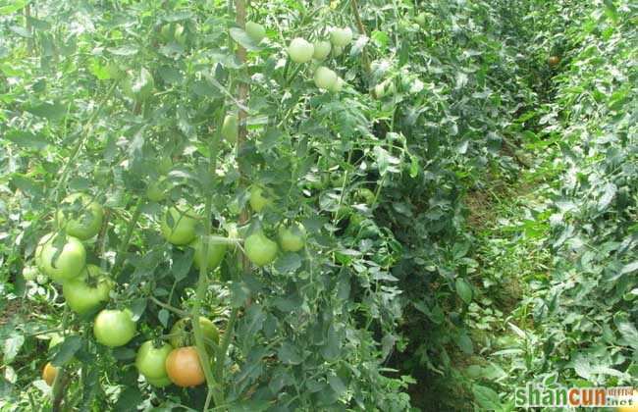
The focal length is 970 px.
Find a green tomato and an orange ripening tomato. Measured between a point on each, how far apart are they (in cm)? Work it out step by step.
Green tomato: at (63, 257), depth ≈ 143.2 cm
Orange ripening tomato: at (185, 367), depth ≈ 147.7 cm
Gap in the image plane ≈ 24.3 cm
Depth gap = 147.7 - 143.2 = 4.5 cm
Straight-line distance = √(gap in the image plane² + depth gap²) = √(24.3² + 4.5²) = 24.7 cm
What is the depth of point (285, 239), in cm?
147.9
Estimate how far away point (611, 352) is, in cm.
177.2
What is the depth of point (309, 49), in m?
1.477
